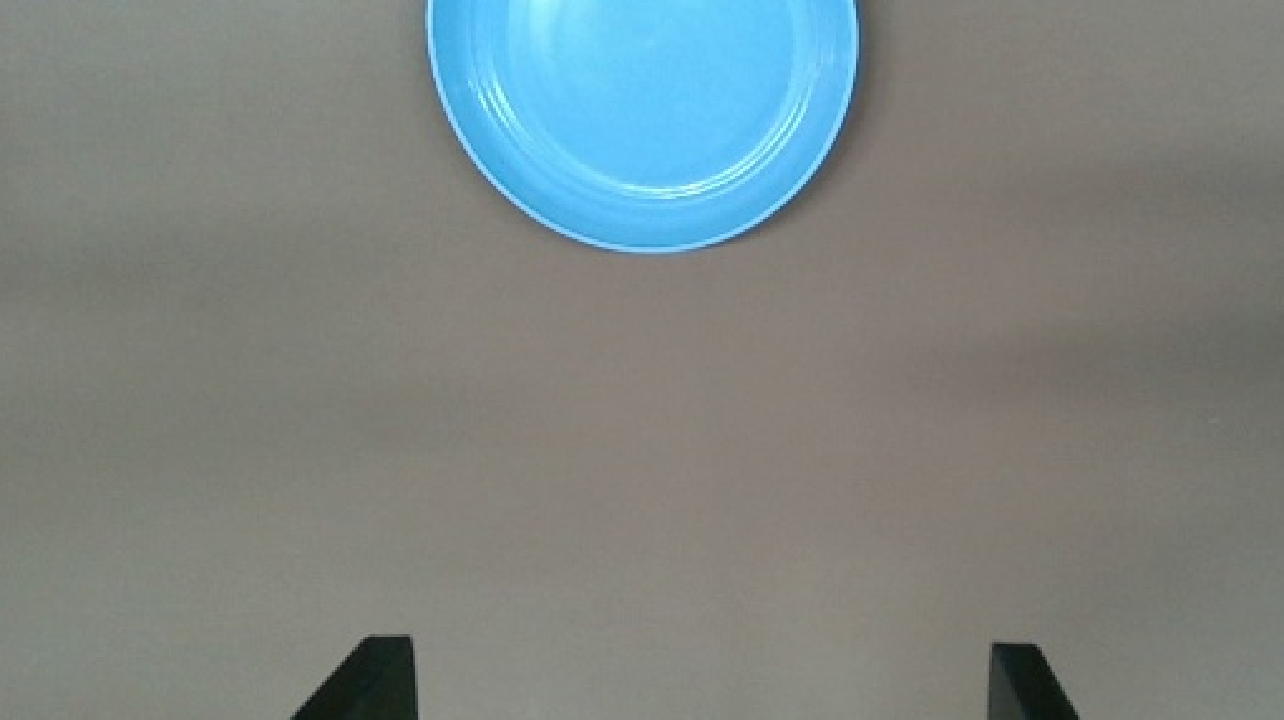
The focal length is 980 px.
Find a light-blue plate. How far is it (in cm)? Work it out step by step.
Position in the image: (645, 26)
Opposite edges: (429, 30), (857, 30)
Size in pixels = 857 − 429 = 428 px
Physical size ≈ 19.9 cm
Distance from the camera = focal length × physical size / size in pixels = 980 × 19.9 / 428 = 45.6 cm
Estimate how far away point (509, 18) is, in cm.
45.9
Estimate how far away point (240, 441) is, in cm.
55.2
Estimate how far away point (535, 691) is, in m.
0.602
